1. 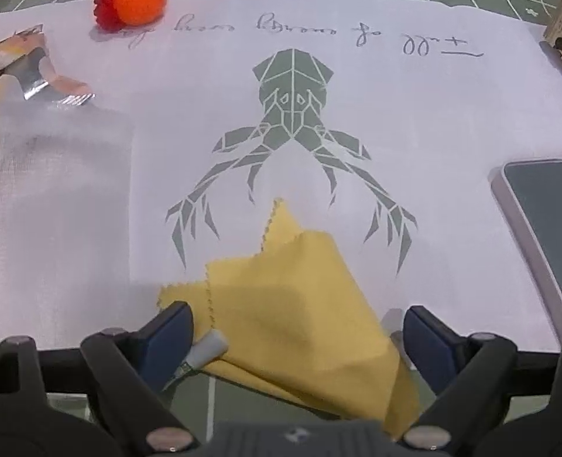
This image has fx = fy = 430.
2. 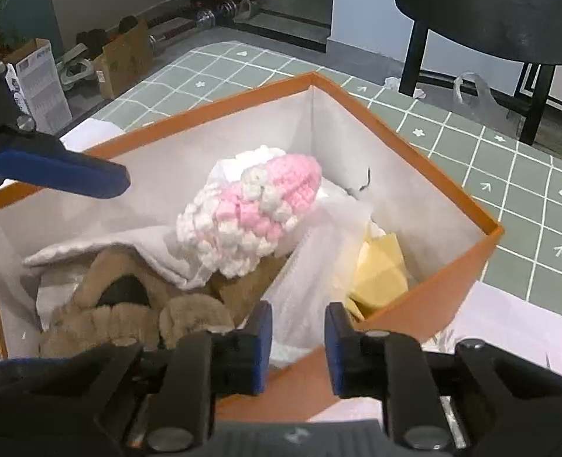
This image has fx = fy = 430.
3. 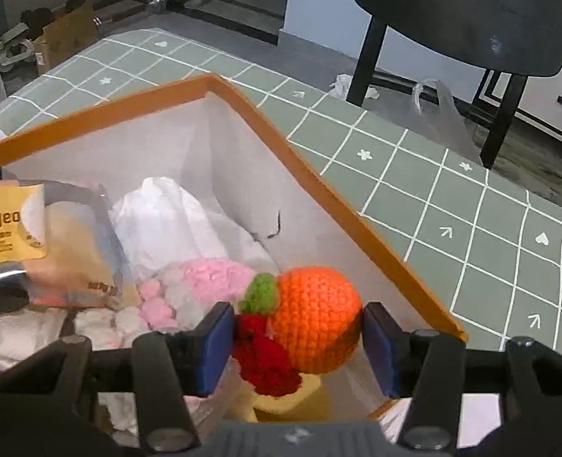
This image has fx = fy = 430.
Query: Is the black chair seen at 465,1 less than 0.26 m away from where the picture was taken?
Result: no
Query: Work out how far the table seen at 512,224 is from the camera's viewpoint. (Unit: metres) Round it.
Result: 0.36 m
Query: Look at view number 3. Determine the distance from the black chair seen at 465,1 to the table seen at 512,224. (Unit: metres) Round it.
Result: 0.45 m
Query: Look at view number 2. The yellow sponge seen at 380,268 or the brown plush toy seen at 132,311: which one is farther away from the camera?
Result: the yellow sponge
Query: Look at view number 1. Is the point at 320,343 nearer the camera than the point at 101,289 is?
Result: yes
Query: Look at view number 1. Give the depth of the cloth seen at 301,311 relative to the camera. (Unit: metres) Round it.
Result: 0.15 m
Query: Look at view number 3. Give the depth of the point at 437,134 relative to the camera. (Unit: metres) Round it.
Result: 0.56 m
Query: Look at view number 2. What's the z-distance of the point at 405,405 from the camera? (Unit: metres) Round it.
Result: 0.07 m
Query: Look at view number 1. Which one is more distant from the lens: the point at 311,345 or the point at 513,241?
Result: the point at 513,241
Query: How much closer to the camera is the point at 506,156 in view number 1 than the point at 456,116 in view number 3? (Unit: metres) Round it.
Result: 0.38 m
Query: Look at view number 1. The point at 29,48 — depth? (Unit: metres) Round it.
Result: 0.22 m
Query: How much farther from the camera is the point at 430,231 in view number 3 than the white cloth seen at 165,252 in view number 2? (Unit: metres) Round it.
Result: 0.07 m
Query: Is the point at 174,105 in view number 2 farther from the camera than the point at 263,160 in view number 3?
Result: yes
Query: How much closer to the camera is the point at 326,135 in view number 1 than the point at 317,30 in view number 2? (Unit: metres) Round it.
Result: 1.98 m
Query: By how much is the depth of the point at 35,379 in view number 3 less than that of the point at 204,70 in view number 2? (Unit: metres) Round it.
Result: 0.50 m
